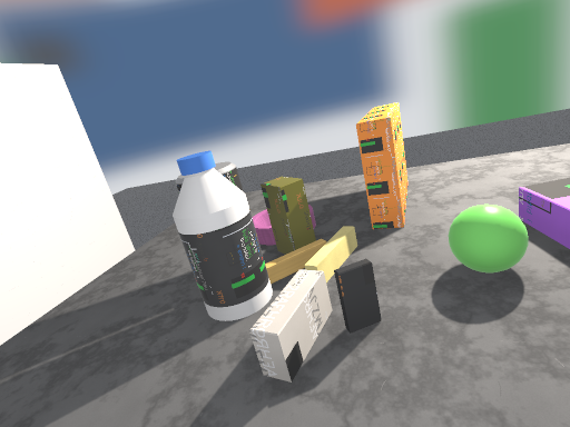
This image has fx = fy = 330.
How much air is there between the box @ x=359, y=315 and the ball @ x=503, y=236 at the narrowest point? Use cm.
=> 8.2 cm.
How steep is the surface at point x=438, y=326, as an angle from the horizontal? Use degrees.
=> 0 deg.
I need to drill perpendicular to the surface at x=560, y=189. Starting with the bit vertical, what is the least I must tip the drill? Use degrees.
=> 0 deg.
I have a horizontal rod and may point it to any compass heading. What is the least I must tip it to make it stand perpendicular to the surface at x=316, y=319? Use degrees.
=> 0 deg.
